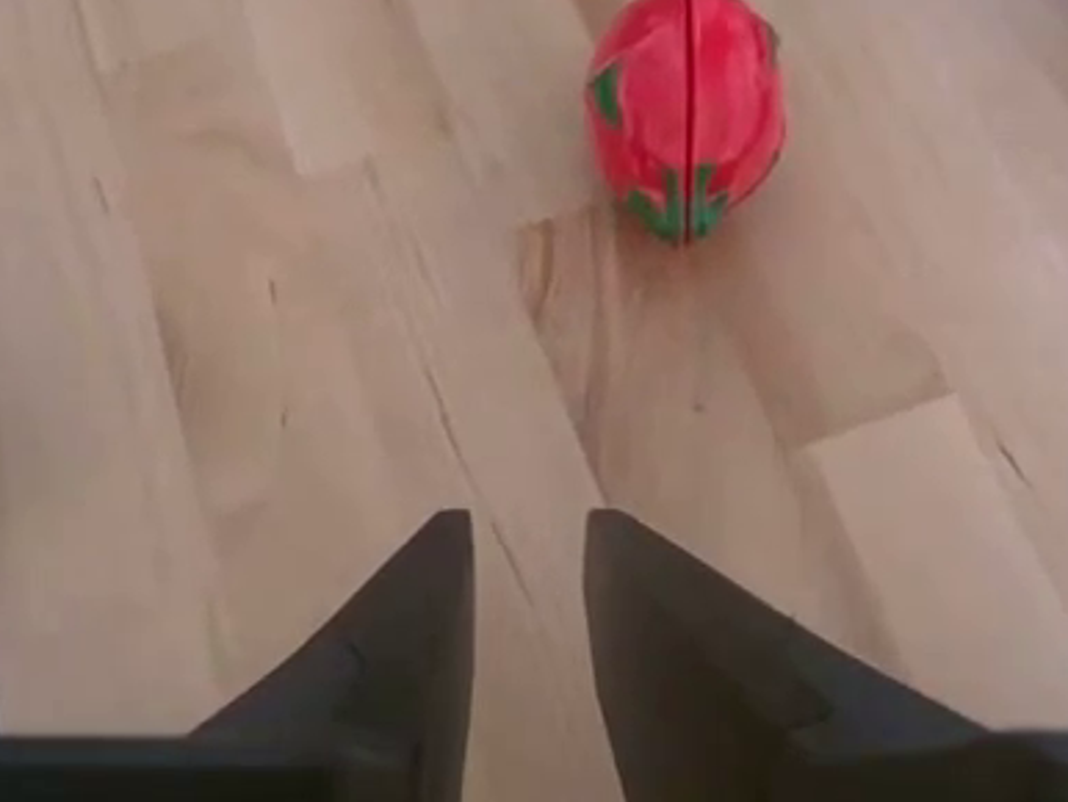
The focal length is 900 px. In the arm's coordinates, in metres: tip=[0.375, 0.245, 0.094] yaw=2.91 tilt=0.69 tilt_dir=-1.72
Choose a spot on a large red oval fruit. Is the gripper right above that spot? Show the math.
Large red oval fruit: at (687, 76)
Going straight down, the gripper lands at: (531, 613)
Offset right in the picture ≈ 0.038 m
Offset up in the picture ≈ 0.114 m
Picture right, in the arm's axes = (cos(yaw), sin(yaw)) = (cos(2.91), sin(2.91)) = (-0.973, 0.230)
Picture up, in the arm's axes = (-sin(yaw), cos(yaw)) = (-0.230, -0.973)
Move = offset right × picture right + offset up × picture up = 0.038 × (-0.973, 0.230) + 0.114 × (-0.230, -0.973) = (-0.063, -0.102) m
Target = tip + move = (0.375, 0.245) + (-0.063, -0.102) = (0.312, 0.143) m
Distance to move = √((-0.063)² + (-0.102)²) = 0.120 m
Lined up (within 0.02 m)? 0.120 ≥ 0.02, so no
